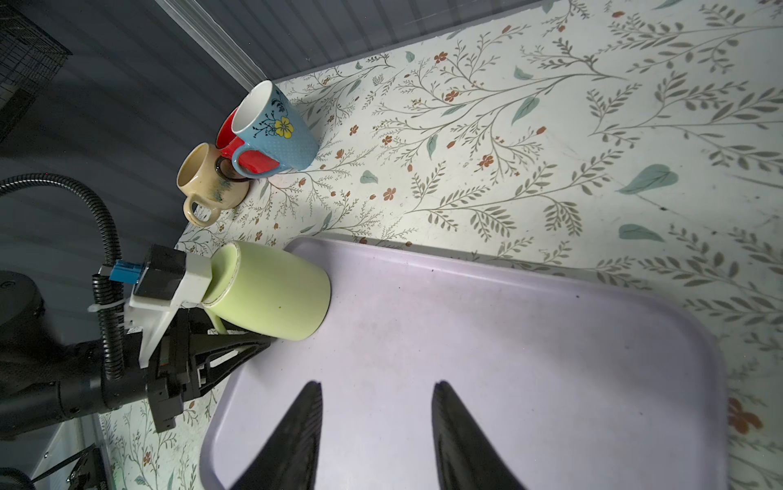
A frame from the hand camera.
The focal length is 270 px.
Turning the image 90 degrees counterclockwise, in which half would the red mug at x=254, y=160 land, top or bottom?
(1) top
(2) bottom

(2)

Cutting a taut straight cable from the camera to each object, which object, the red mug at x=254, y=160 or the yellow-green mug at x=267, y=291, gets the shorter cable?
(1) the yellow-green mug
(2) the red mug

(1)

